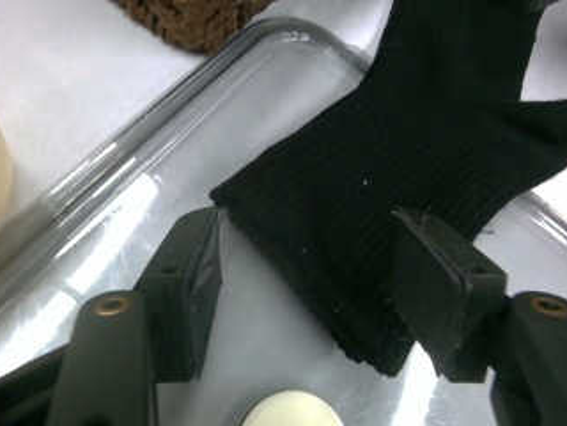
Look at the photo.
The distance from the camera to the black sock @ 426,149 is 15.6 cm.
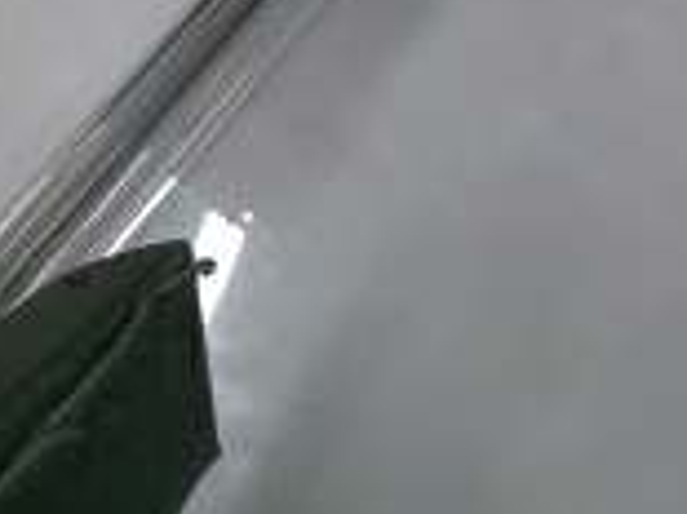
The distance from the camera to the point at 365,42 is 17.4 cm.
